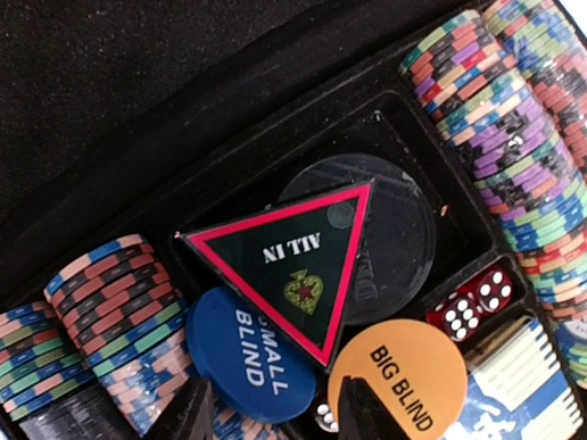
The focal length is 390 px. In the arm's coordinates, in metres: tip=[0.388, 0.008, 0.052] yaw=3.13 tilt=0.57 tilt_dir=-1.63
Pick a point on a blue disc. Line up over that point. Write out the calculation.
Blue disc: at (262, 375)
Going straight down, the gripper lands at: (275, 377)
Offset right in the picture ≈ -0.004 m
Offset up in the picture ≈ 0.000 m
Picture right, in the arm's axes = (cos(yaw), sin(yaw)) = (cos(3.13), sin(3.13)) = (-1.000, 0.012)
Picture up, in the arm's axes = (-sin(yaw), cos(yaw)) = (-0.012, -1.000)
Move = offset right × picture right + offset up × picture up = -0.004 × (-1.000, 0.012) + 0.000 × (-0.012, -1.000) = (0.004, 0.000) m
Goal = tip + move = (0.388, 0.008) + (0.004, 0.000) = (0.392, 0.008) m
Length of the move = √(0.004² + 0.000²) = 0.004 m
Already lined up (within 0.02 m)? 0.004 < 0.02, so yes
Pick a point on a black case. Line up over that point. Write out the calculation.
Black case: at (313, 91)
Going straight down, the gripper lands at: (275, 377)
Offset right in the picture ≈ 0.011 m
Offset up in the picture ≈ 0.085 m
Picture right, in the arm's axes = (cos(yaw), sin(yaw)) = (cos(3.13), sin(3.13)) = (-1.000, 0.012)
Picture up, in the arm's axes = (-sin(yaw), cos(yaw)) = (-0.012, -1.000)
Move = offset right × picture right + offset up × picture up = 0.011 × (-1.000, 0.012) + 0.085 × (-0.012, -1.000) = (-0.012, -0.085) m
Goal = tip + move = (0.388, 0.008) + (-0.012, -0.085) = (0.376, -0.077) m
Length of the move = √((-0.012)² + (-0.085)²) = 0.086 m
Already lined up (within 0.02 m)? 0.086 ≥ 0.02, so no
